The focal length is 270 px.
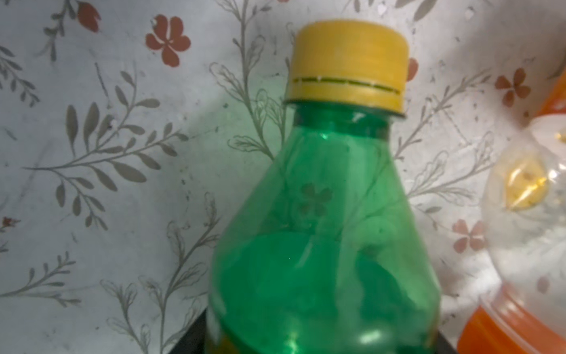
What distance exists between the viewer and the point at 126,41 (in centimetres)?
10.7

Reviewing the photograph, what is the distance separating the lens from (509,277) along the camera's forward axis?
10.3 centimetres

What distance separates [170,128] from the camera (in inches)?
4.36

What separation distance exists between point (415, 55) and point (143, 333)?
0.508ft

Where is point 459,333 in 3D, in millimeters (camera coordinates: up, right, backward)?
(-61, 74, -109)

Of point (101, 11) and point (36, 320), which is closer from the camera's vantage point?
point (101, 11)

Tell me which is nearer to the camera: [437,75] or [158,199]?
[437,75]

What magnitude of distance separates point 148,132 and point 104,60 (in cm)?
3.0

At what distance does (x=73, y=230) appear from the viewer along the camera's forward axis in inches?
4.87

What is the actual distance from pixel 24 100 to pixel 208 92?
7.4 centimetres

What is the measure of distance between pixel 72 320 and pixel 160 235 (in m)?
0.056

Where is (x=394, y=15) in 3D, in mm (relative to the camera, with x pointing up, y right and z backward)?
(55, 41, -92)

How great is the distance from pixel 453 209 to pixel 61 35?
16.4 cm

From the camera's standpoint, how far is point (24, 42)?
4.43 inches

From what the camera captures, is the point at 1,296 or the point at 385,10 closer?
the point at 385,10

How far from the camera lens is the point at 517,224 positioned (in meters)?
0.099

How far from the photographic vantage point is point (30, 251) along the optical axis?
0.128 metres

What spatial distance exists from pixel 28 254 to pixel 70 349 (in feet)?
0.142

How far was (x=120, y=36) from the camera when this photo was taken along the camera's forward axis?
107 millimetres

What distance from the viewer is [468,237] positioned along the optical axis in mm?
102

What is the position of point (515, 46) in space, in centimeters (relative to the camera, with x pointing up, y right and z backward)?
(4.4, 8.5, -8.8)
